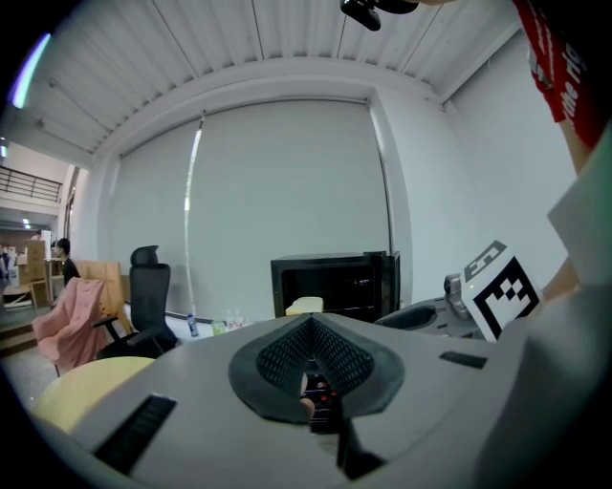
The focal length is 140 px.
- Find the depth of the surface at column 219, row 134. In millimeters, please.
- 1070 millimeters
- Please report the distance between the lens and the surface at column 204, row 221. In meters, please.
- 1.062 meters
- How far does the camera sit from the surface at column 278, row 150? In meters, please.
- 1.084 meters
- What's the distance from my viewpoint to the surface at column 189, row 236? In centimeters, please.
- 105.7 centimeters
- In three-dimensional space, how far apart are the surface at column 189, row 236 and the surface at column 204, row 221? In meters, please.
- 0.201 meters
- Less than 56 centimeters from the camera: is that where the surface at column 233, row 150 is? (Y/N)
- N
